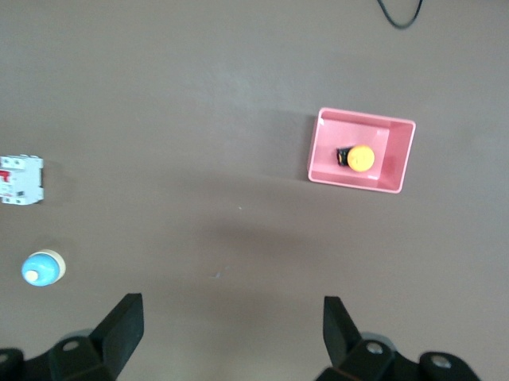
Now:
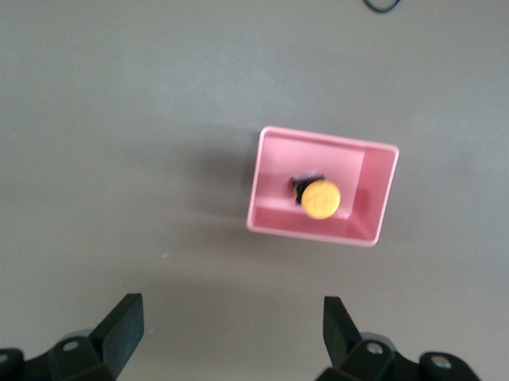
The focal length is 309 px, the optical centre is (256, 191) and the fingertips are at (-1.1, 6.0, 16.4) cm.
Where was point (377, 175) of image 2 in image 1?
[399, 144]
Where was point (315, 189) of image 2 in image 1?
[357, 150]
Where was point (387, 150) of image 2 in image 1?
[407, 123]
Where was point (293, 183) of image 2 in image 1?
[337, 152]
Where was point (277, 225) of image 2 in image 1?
[329, 179]
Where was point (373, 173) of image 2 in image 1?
[396, 142]
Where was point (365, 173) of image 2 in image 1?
[390, 143]
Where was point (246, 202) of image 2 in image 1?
[303, 166]
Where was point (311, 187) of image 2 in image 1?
[354, 149]
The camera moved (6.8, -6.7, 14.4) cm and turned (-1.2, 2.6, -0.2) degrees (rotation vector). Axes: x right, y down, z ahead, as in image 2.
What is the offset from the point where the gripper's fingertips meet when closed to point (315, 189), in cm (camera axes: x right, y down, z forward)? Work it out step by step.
Match in image 1: (357, 150)
Lens distortion: small
Without the rotation = (357, 150) rotated by (1.2, -2.6, 0.2) degrees = (342, 144)
Disparity in y = 144 − 189 = -45 px
Pixels from centre = 144 − 191 = -47 px
Depth = (focal length × move down − pixels from centre × move ahead) ÷ disparity = (309 × (-6.7) − (-47) × 14.4) ÷ (-45) = (-2070.3 − (-676.8)) ÷ (-45) = -1393.5 ÷ (-45) = 31.0 cm
Right of the camera = (x − centre x) × depth ÷ focal length = (315 − 256) × 31.0 ÷ 309 = 5.9 cm
Down from the camera = (y − centre y) × depth ÷ focal length = (189 − 191) × 31.0 ÷ 309 = -0.2 cm
Offset = (right, down, depth) − fingertips = (5.9, -0.2, 31.0) − (-1.1, 6.0, 16.4) = (7.0, -6.2, 14.6) cm
Between the fingers? no
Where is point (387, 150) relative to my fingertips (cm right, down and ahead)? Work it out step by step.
Match in image 1: (407, 123)
Lens distortion: small
Without the rotation = (407, 123) rotated by (1.2, -2.6, 0.2) degrees = (391, 118)
Disparity in y = 118 − 150 = -32 px
Pixels from centre = 118 − 191 = -73 px
Depth = (focal length × move down − pixels from centre × move ahead) ÷ disparity = (309 × (-6.7) − (-73) × 14.4) ÷ (-32) = (-2070.3 − (-1051.2)) ÷ (-32) = -1019.1 ÷ (-32) = 31.8 cm
Right of the camera = (x − centre x) × depth ÷ focal length = (387 − 256) × 31.8 ÷ 309 = 13.5 cm
Down from the camera = (y − centre y) × depth ÷ focal length = (150 − 191) × 31.8 ÷ 309 = -4.2 cm
Offset = (right, down, depth) − fingertips = (13.5, -4.2, 31.8) − (-1.1, 6.0, 16.4) = (14.6, -10.2, 15.4) cm
Between the fingers? no
